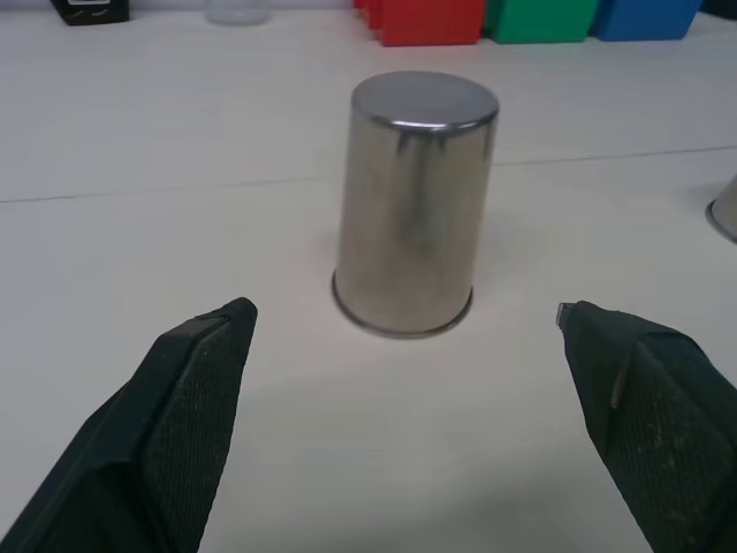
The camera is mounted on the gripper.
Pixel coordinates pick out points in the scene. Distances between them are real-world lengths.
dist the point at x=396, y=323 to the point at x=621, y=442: 4.5 inches.
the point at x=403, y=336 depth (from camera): 7.3 inches.
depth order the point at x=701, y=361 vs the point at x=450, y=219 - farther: The point at x=450, y=219.
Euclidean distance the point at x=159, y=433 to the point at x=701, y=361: 3.1 inches.
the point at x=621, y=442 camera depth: 3.0 inches.
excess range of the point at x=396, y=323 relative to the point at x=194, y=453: 4.6 inches.
